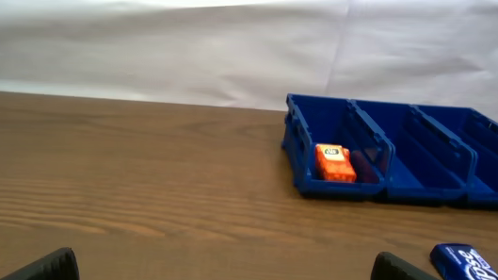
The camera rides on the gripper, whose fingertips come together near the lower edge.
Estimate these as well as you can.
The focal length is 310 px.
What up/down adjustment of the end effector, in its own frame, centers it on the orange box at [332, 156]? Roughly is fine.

down 0.10 m

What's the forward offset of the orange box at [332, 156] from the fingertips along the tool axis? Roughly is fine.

0.29 m

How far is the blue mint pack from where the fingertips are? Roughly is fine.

0.30 m

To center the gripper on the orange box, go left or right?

right

